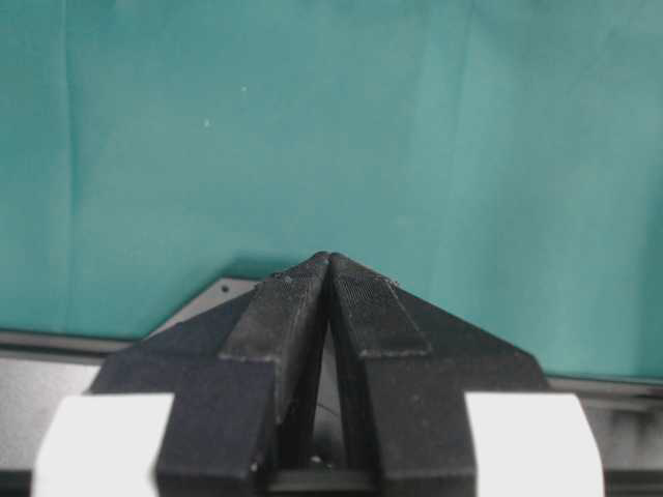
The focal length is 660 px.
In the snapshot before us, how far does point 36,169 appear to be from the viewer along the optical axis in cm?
33.7

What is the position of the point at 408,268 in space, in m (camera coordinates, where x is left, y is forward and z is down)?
(-0.048, 0.359, 0.013)

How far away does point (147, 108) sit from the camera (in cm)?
33.4

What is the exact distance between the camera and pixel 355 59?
0.336 metres

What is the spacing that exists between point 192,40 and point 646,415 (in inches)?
13.03

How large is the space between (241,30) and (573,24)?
17.2 cm

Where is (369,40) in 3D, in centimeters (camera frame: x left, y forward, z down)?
(-2.5, 33.5, -10.4)

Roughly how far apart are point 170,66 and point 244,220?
86mm

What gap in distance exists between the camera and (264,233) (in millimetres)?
351

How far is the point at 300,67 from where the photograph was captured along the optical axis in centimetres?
33.5

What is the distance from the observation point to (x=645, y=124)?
35.4cm

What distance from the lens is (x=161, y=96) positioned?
33.4cm

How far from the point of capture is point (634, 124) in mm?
354

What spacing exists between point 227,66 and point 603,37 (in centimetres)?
19.7

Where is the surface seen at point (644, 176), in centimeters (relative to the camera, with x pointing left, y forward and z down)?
(-17.8, 35.9, -3.7)

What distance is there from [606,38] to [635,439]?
0.230 meters

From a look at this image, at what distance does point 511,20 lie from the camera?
13.35 inches

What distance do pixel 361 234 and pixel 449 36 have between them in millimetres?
112
